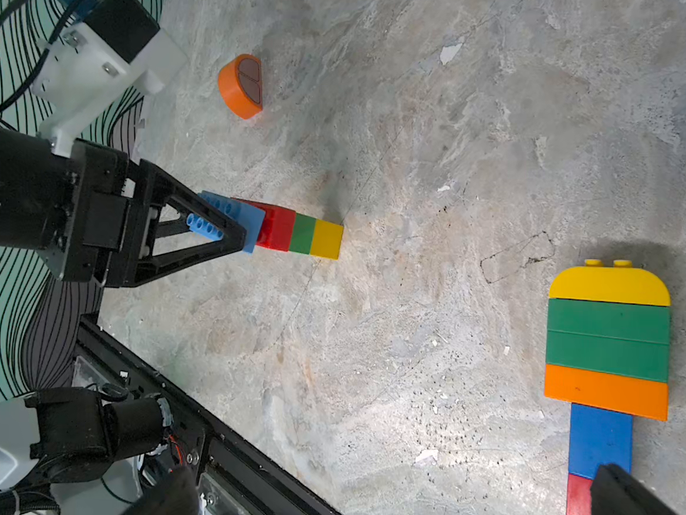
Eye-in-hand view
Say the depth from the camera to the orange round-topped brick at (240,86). 45.7 cm
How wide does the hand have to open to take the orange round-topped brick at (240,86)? 5.0 cm
